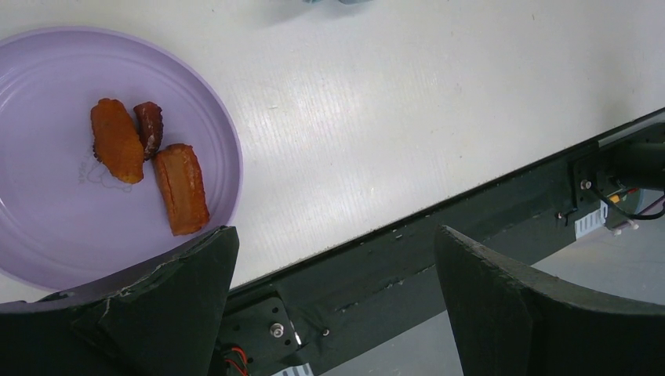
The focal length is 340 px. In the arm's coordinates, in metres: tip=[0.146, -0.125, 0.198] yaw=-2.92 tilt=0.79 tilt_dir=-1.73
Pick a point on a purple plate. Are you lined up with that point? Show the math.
Purple plate: pixel (84, 222)
Spot straight below the gripper: (268, 183)
Error right in the image: about -0.146 m
Error up in the image: about -0.025 m
Image right, in the arm's axes = (cos(yaw), sin(yaw)) = (cos(-2.92), sin(-2.92)) = (-0.976, -0.220)
Image up, in the arm's axes = (-sin(yaw), cos(yaw)) = (0.220, -0.976)
Move = error right * image right + error up * image up = -0.146 * (-0.976, -0.220) + (-0.025) * (0.220, -0.976) = (0.137, 0.057) m
New position = tip + move = (0.146, -0.125) + (0.137, 0.057) = (0.283, -0.068) m
Length of the move = sqrt(0.137^2 + 0.057^2) = 0.148 m
Lined up (within 0.02 m)? 0.148 >= 0.02, so no
